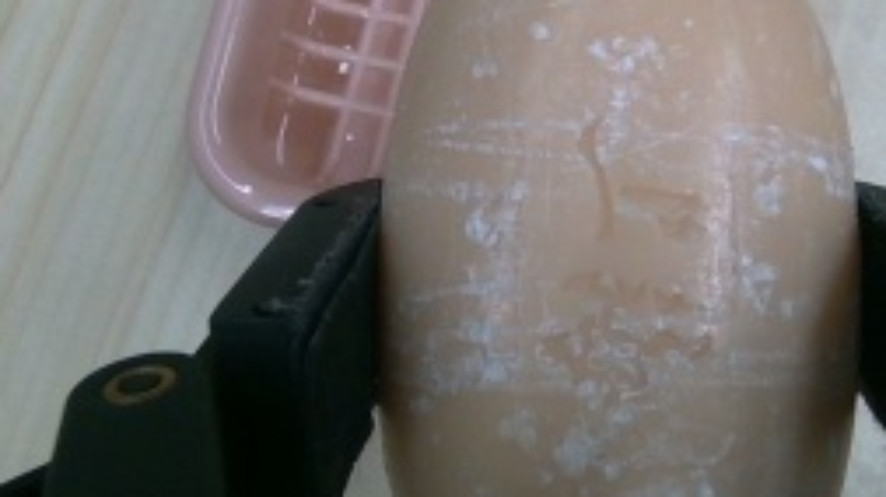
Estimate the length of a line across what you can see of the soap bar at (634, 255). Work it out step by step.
True size ≈ 5.2 cm
Opposite edges: (383, 255), (856, 255)
Size in the image = 856 - 383 = 473 px
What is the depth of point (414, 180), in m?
0.082
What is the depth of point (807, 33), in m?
0.087
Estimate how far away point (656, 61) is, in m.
0.078
